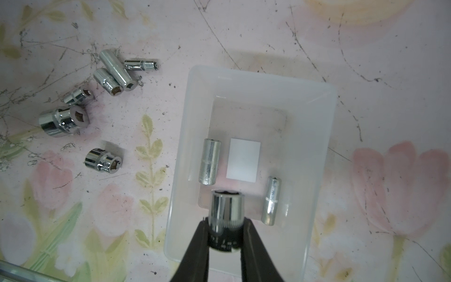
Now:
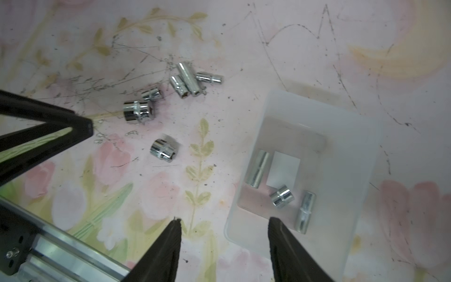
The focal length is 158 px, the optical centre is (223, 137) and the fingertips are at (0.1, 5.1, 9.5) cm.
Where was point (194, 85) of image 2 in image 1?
[124, 77]
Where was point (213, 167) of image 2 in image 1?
[165, 169]
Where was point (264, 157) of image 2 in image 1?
[213, 148]
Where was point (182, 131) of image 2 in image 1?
[123, 134]
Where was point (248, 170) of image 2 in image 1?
[200, 165]
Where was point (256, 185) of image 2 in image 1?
[211, 181]
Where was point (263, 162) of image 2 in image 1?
[213, 154]
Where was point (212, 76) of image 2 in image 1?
[144, 61]
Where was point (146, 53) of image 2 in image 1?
[64, 47]
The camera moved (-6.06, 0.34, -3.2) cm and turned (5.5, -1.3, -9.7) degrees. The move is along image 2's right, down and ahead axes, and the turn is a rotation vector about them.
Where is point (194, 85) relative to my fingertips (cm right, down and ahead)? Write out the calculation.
In image 1: (124, 77)
Lens distortion: small
With the camera's turn undone = (124, 77) rotated by (-5.5, 1.3, 9.7) degrees = (142, 80)
Disparity in x = 142 - 194 = -52 px
Pixels from centre = 142 - 223 = -81 px
Depth = (focal length * move right - pixels from centre * move ahead) / disparity = (158 * (-6.06) - (-81) * (-3.2)) / (-52) = (-957.48 - 259.2) / (-52) = -1216.68 / (-52) = 23.4 cm
Right of the camera ~ -4.2 cm
Down from the camera ~ -7.2 cm
From the fingertips = (right, down, depth) - fingertips = (-4.2, -7.2, 23.4) - (0.1, 5.1, 9.5) = (-4.3, -12.3, 13.9) cm
Between the fingers? no
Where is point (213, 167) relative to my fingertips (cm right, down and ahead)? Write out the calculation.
In image 1: (165, 169)
Lens distortion: small
With the camera's turn undone = (165, 169) rotated by (-5.5, 1.3, 9.7) degrees = (162, 175)
Disparity in x = 162 - 213 = -51 px
Pixels from centre = 162 - 223 = -61 px
Depth = (focal length * move right - pixels from centre * move ahead) / disparity = (158 * (-6.06) - (-61) * (-3.2)) / (-51) = (-957.48 - 195.2) / (-51) = -1152.68 / (-51) = 22.6 cm
Right of the camera ~ -1.4 cm
Down from the camera ~ 4.0 cm
From the fingertips = (right, down, depth) - fingertips = (-1.4, 4.0, 22.6) - (0.1, 5.1, 9.5) = (-1.5, -1.1, 13.1) cm
Between the fingers? no
